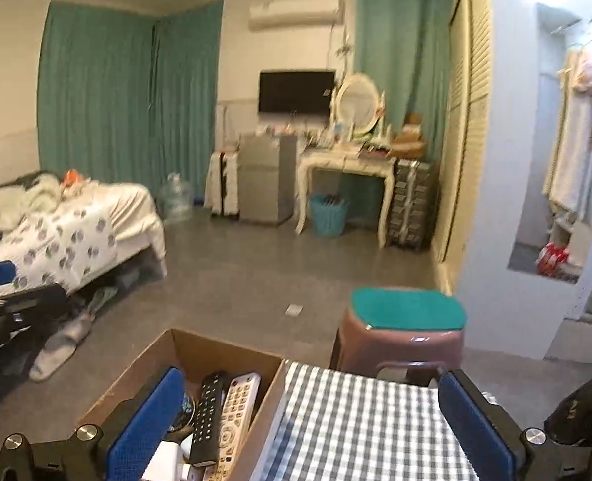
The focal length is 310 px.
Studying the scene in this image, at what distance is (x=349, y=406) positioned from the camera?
0.414 m

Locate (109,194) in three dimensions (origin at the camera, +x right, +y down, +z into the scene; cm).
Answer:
(-104.8, -28.8, 148.7)

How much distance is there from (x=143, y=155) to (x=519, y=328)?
421.7cm

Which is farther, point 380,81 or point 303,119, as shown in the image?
point 303,119

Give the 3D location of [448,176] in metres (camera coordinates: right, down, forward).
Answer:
(1.153, -0.522, 2.107)

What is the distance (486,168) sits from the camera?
3.330ft

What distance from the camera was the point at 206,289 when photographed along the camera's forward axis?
175.1 cm

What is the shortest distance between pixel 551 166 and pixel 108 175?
3.936 meters

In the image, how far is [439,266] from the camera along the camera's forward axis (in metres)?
1.944

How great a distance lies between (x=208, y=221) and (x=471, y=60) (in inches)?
104.87

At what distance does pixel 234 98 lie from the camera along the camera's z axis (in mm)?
3045

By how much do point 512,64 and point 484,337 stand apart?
125.3cm

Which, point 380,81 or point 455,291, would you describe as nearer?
point 455,291

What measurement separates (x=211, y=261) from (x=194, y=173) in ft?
6.001

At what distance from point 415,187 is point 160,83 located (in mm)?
3339

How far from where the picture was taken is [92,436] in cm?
5.8

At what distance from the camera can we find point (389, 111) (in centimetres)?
251.2

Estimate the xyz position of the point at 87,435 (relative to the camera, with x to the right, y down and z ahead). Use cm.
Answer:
(-6.0, 5.1, 5.8)

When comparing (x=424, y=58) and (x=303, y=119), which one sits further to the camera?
(x=303, y=119)

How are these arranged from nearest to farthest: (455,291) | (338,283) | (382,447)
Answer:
(382,447) → (455,291) → (338,283)

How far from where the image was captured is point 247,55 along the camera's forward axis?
9.335 ft

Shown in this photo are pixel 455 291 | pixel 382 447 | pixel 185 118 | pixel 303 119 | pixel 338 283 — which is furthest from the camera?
pixel 185 118

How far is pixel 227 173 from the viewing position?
2861 mm
